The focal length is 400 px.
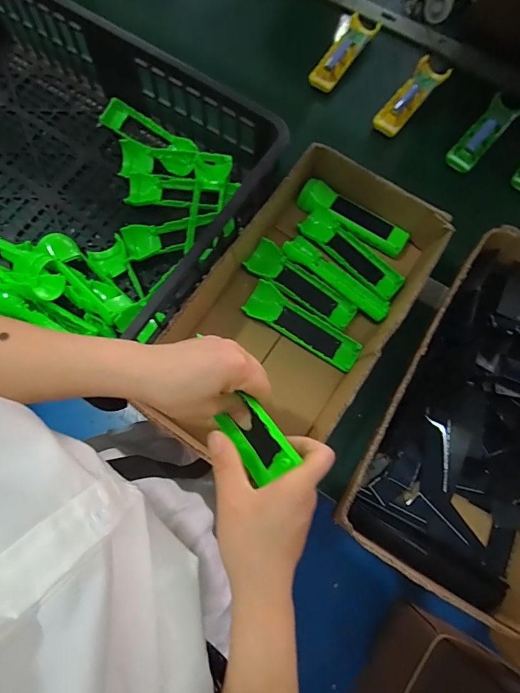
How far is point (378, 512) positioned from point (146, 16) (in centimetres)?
118.6

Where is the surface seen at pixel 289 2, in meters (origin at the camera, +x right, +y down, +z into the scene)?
(0.077, -0.898, 1.051)

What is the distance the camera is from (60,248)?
1.789 ft

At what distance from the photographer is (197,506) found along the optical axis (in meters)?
0.403

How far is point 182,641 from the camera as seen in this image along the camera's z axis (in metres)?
0.256

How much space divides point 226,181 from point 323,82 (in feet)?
0.956

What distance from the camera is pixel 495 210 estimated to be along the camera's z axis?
69.6cm

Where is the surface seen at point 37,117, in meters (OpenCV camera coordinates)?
(-0.356, -0.367, 0.645)

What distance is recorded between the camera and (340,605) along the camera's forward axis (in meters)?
1.106

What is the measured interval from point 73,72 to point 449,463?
81.7cm

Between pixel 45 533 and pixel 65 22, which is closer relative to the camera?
pixel 45 533

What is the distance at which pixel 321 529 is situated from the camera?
3.876 ft

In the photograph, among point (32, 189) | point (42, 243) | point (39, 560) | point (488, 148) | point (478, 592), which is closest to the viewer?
point (39, 560)

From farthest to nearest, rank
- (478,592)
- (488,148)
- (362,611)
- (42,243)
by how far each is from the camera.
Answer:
1. (362,611)
2. (488,148)
3. (42,243)
4. (478,592)

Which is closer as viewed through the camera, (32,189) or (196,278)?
(196,278)

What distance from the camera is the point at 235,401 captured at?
34.3cm

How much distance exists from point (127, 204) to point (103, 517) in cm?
48.9

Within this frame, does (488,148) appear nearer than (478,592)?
No

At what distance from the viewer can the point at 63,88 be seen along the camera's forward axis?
669 millimetres

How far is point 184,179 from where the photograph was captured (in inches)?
23.52

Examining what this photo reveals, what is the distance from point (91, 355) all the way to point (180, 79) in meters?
0.433

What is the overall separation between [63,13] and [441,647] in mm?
1335

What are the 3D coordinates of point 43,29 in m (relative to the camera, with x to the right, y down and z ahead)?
(-0.325, -0.476, 0.604)
